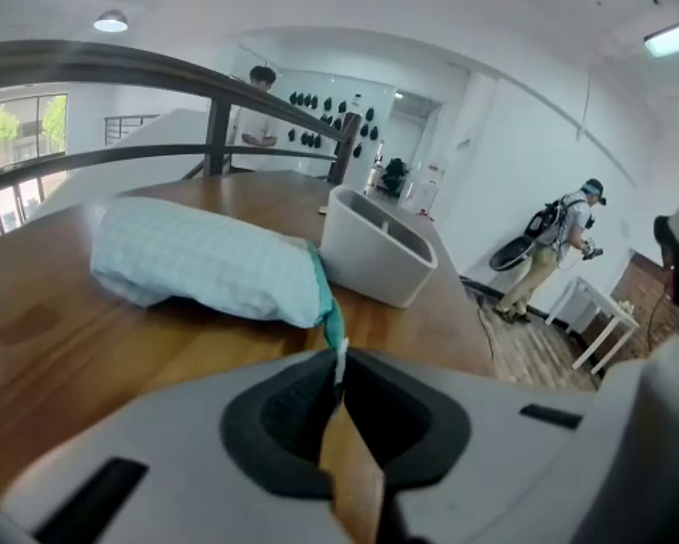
Tell me if the pouch at (203, 264) is farther away than point (355, 323). Return a boolean.
Answer:
false
I'm wondering how far the pouch at (203, 264) is from point (384, 104). Measure in centimetres. No need to be exact.
Answer:
roughly 413 cm
Of point (355, 92) and point (168, 129), which is a longer way from the camera?
Answer:
point (355, 92)
Point (168, 129) to point (199, 333), how far in centimetres? No need to be exact.
Answer:
roughly 232 cm
Is it point (206, 282) or point (384, 104) that's closer to the camera?
Answer:
point (206, 282)
Compared with point (199, 333), is point (178, 97) farther from the camera? Return a boolean.
Answer:
true
